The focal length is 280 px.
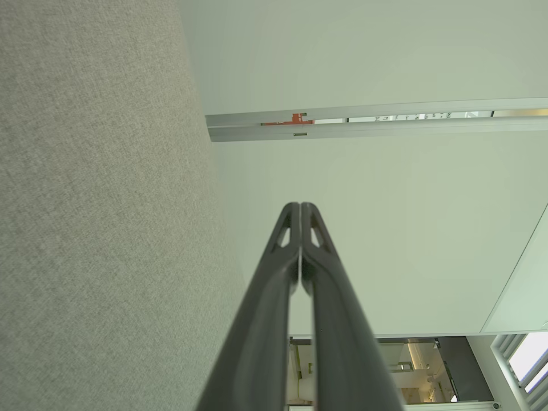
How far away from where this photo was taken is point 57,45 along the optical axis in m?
0.164

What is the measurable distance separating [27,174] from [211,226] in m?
0.254

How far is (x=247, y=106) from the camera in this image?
28.05 inches

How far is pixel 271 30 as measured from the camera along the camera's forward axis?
60.4 cm

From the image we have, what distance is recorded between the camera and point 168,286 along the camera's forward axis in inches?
10.94

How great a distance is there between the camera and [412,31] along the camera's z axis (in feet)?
1.852

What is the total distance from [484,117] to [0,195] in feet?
2.860

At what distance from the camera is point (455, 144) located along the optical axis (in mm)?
699

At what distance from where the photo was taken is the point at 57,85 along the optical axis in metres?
0.166

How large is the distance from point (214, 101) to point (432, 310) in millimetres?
1140

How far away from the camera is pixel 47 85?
0.159 m

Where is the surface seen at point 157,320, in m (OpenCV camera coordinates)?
(-0.105, 0.104, 0.260)

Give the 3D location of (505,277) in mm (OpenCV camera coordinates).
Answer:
(864, 271, 967)

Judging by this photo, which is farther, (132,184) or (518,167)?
(518,167)

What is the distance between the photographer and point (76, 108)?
0.179 m

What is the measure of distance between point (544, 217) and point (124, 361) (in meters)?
1.146

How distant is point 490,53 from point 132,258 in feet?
2.574

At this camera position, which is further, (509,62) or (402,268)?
(402,268)

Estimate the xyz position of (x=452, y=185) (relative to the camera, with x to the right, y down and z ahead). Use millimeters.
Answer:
(522, -59, 770)

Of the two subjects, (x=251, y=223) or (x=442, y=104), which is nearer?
(x=442, y=104)

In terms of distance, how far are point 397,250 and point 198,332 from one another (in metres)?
0.793

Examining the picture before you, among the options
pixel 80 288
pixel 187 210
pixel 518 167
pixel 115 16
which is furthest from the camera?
pixel 518 167

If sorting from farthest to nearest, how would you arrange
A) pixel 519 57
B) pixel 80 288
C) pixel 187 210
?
pixel 519 57 → pixel 187 210 → pixel 80 288
